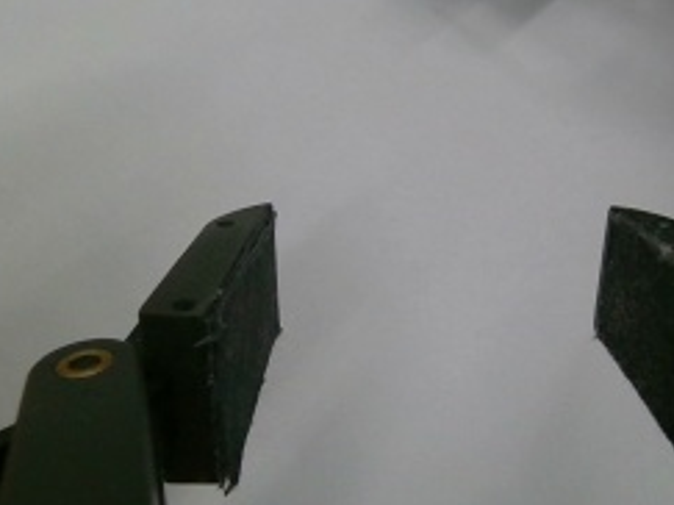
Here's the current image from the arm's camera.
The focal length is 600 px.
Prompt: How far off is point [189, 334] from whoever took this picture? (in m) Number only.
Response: 0.072

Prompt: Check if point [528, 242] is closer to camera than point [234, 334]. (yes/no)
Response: no

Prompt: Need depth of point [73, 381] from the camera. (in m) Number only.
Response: 0.067

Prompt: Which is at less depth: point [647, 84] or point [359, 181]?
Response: point [359, 181]

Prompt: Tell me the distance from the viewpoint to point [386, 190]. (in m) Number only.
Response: 0.202

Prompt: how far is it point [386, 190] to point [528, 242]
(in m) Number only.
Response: 0.052

